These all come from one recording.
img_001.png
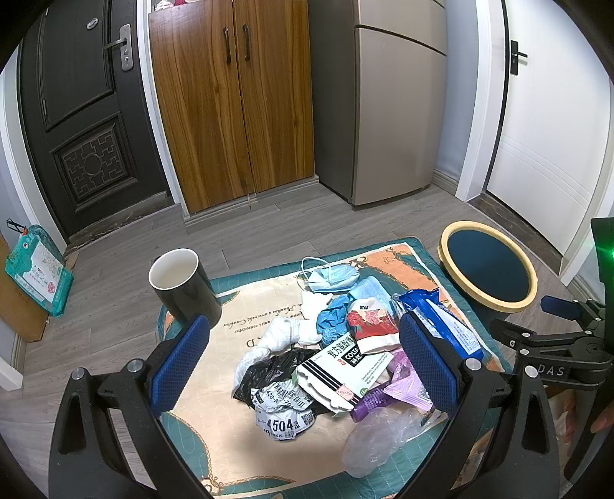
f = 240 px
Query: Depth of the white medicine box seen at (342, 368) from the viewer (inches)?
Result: It's about 9.1 inches away.
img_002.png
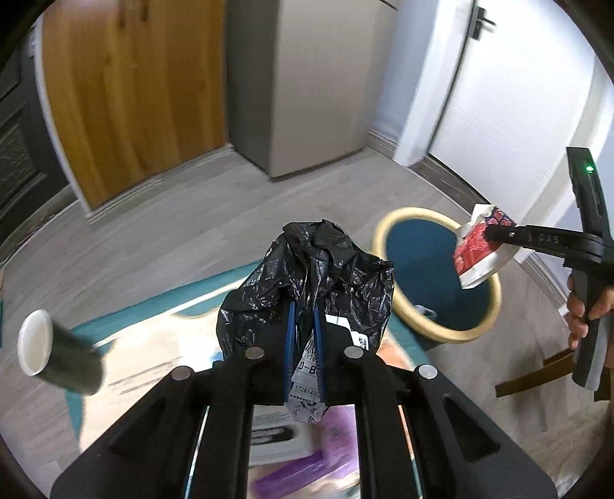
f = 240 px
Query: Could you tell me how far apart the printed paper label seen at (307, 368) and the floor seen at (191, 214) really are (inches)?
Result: Roughly 28.8 inches in a straight line.
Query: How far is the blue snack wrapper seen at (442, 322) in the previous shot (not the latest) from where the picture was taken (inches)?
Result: Somewhere near 11.6 inches.
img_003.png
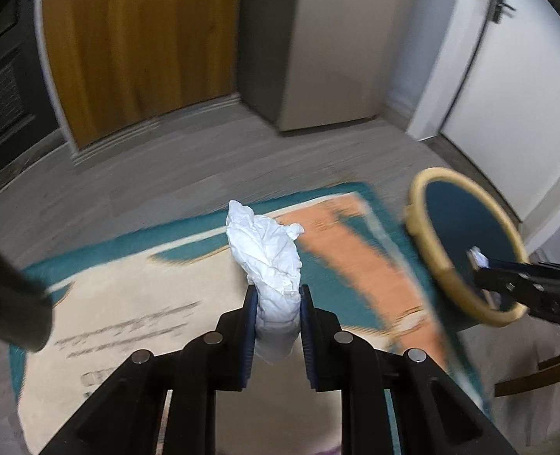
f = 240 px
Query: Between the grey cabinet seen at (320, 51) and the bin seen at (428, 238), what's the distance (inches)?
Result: roughly 24.5 inches
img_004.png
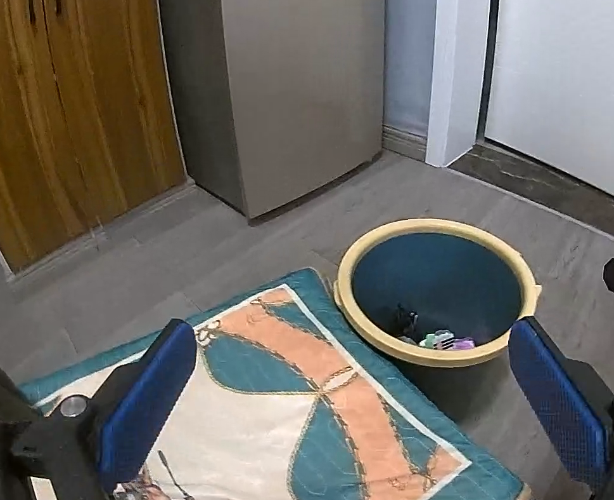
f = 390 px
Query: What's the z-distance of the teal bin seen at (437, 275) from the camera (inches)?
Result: 24.0 inches from the camera.
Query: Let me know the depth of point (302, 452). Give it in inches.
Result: I'd say 13.8 inches.
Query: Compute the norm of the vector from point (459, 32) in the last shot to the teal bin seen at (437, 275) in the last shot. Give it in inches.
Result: I'd say 32.9 inches.
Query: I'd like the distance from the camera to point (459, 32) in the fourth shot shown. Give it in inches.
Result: The depth is 38.9 inches.
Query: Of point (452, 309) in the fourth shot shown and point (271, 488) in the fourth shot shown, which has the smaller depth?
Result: Point (271, 488) in the fourth shot shown, by the look of it.
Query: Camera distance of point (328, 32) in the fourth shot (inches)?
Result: That's 35.8 inches.
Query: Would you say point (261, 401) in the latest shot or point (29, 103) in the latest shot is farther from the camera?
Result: point (29, 103) in the latest shot
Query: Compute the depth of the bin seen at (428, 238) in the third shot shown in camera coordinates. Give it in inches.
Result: Its depth is about 8.9 inches.
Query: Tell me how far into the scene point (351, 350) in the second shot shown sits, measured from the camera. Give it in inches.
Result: Depth: 3.0 inches.
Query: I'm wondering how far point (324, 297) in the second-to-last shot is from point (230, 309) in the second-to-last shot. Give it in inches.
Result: About 3.4 inches.
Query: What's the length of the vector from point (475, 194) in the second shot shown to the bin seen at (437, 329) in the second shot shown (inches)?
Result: I'd say 46.5 inches.
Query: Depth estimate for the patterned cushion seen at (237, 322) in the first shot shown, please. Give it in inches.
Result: Approximately 14.1 inches.
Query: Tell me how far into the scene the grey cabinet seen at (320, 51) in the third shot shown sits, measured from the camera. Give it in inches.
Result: 21.8 inches from the camera.
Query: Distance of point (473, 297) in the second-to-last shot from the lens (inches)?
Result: The depth is 7.3 inches.
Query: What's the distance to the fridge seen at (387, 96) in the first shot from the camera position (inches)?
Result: The depth is 27.5 inches.
